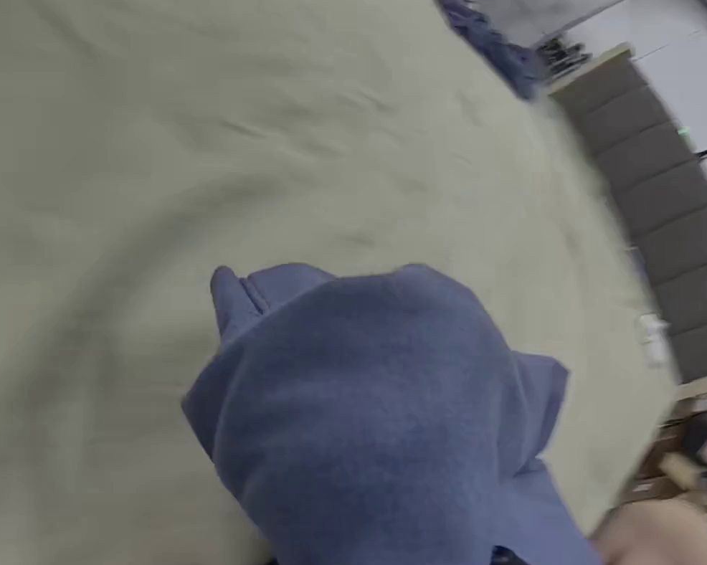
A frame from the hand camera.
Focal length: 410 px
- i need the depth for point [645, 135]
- About 106.0 cm.
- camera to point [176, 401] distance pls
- It's roughly 12.8 cm from the lens.
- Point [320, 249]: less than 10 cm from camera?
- No
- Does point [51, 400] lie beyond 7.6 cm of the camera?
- Yes
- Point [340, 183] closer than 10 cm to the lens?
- No
